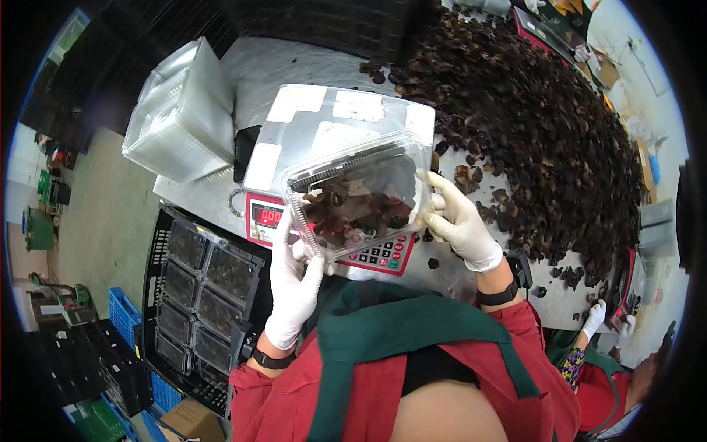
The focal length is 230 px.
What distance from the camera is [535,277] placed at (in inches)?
16.56

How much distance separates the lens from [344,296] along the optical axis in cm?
38.7

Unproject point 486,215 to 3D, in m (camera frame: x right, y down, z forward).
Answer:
(0.290, -0.003, 0.419)

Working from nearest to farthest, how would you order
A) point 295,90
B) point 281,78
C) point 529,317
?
point 529,317
point 295,90
point 281,78

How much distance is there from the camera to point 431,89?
463 millimetres

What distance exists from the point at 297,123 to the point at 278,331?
325mm

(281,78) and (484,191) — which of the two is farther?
(281,78)

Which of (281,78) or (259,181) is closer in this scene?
(259,181)

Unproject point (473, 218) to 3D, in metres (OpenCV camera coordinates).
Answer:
(0.155, 0.003, 0.254)

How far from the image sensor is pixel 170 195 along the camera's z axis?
1.541 ft

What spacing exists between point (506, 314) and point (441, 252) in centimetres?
19.3

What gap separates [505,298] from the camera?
0.885ft

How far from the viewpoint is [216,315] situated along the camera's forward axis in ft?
1.670

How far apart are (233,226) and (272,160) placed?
19.7 cm

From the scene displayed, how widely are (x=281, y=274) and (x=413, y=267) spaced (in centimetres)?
26.7

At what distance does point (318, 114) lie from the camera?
1.165 feet

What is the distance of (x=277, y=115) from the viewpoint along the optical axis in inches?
14.01

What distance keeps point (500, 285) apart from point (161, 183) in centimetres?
81.0

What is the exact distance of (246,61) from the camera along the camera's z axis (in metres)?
0.494

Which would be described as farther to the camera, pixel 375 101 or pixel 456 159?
pixel 456 159

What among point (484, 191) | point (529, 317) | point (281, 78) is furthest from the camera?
point (281, 78)

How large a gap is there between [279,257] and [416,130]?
28.9 cm

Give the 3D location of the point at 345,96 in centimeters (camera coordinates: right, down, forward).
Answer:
(-0.8, -21.0, 35.8)
